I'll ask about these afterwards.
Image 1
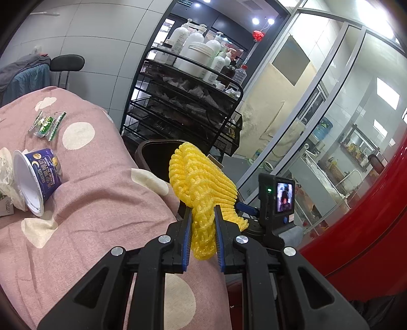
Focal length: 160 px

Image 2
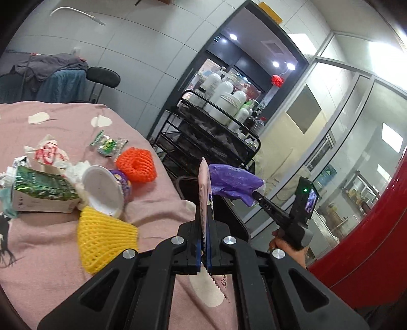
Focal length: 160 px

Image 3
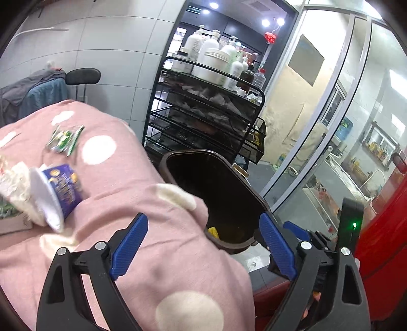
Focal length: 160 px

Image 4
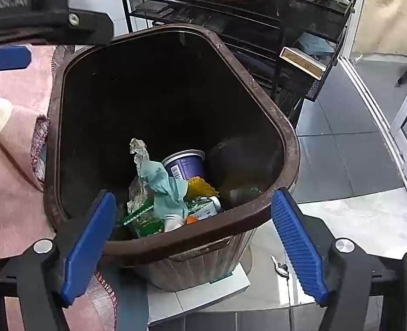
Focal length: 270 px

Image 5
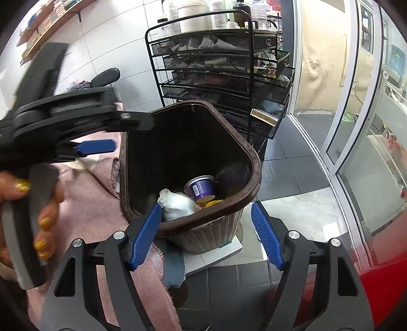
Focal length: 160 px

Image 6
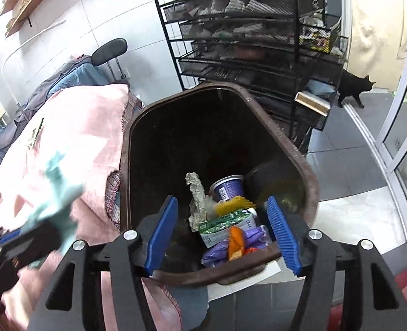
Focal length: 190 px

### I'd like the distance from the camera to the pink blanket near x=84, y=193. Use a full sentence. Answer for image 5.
The z-distance from the camera to the pink blanket near x=84, y=193 is 15 cm.

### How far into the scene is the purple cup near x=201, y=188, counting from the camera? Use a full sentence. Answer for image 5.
The estimated depth of the purple cup near x=201, y=188 from the camera is 46 cm.

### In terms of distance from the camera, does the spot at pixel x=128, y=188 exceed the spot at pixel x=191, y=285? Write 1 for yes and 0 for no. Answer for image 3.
1

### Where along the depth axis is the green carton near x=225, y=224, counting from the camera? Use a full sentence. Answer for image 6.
The distance from the camera to the green carton near x=225, y=224 is 38 cm.

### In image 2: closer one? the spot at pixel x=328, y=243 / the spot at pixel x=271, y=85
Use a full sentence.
Of the spot at pixel x=328, y=243 and the spot at pixel x=271, y=85, the shallower in depth is the spot at pixel x=328, y=243.

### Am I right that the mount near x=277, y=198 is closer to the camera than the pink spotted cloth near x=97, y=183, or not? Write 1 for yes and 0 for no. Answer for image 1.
0

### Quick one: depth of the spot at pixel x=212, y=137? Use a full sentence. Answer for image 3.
Relative to the camera, the spot at pixel x=212, y=137 sits at a depth of 70 cm.

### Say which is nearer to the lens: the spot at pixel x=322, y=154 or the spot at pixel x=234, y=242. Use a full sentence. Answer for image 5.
Comparing how far the spot at pixel x=322, y=154 and the spot at pixel x=234, y=242 are from the camera, the nearer is the spot at pixel x=234, y=242.

